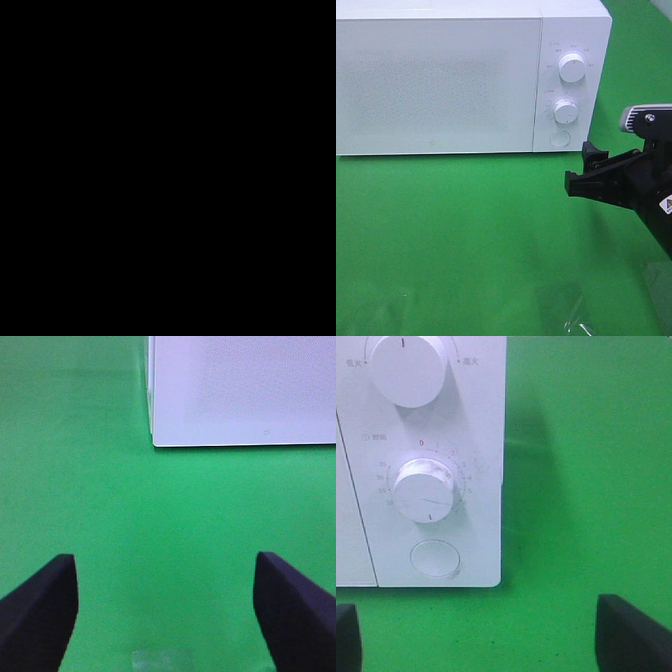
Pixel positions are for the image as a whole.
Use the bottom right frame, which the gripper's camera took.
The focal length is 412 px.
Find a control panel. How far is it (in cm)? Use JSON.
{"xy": [483, 523], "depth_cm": 27.4}
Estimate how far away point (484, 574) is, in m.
0.303
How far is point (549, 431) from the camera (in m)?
0.561
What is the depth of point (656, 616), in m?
0.306
